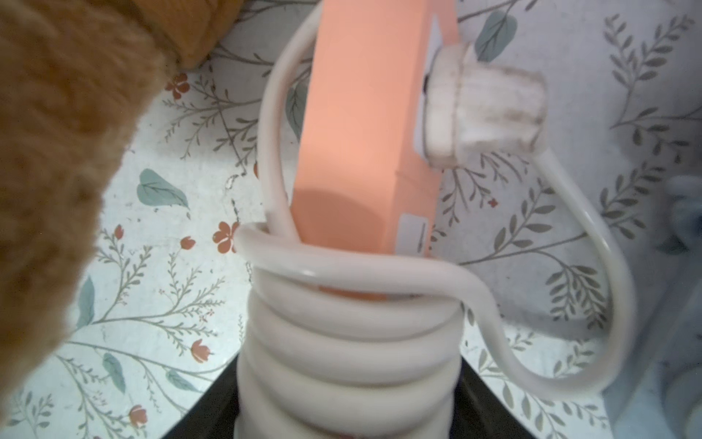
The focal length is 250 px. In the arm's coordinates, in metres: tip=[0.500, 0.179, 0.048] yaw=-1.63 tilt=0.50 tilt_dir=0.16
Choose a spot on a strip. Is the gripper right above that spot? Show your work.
Strip: at (360, 132)
Where the gripper would land: (356, 323)
Gap right in the image ≈ 0.006 m
Gap up in the image ≈ 0.071 m
Image right, in the arm's axes = (cos(yaw), sin(yaw)) = (cos(-1.63), sin(-1.63)) = (-0.059, -0.998)
Image up, in the arm's axes = (-sin(yaw), cos(yaw)) = (0.998, -0.059)
Move = gap right * image right + gap up * image up = 0.006 * (-0.059, -0.998) + 0.071 * (0.998, -0.059) = (0.071, -0.010) m
Goal = tip + move = (0.500, 0.179) + (0.071, -0.010) = (0.571, 0.169) m
Distance to move = sqrt(0.071^2 + (-0.010)^2) = 0.072 m
Lined up (within 0.02 m)? 0.072 >= 0.02, so no
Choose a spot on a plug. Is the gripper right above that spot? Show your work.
Plug: at (483, 111)
Where the gripper would land: (356, 323)
Gap right in the image ≈ 0.039 m
Gap up in the image ≈ 0.077 m
Image right, in the arm's axes = (cos(yaw), sin(yaw)) = (cos(-1.63), sin(-1.63)) = (-0.059, -0.998)
Image up, in the arm's axes = (-sin(yaw), cos(yaw)) = (0.998, -0.059)
Move = gap right * image right + gap up * image up = 0.039 * (-0.059, -0.998) + 0.077 * (0.998, -0.059) = (0.075, -0.043) m
Goal = tip + move = (0.500, 0.179) + (0.075, -0.043) = (0.575, 0.136) m
Distance to move = sqrt(0.075^2 + (-0.043)^2) = 0.086 m
Lined up (within 0.02 m)? 0.086 >= 0.02, so no
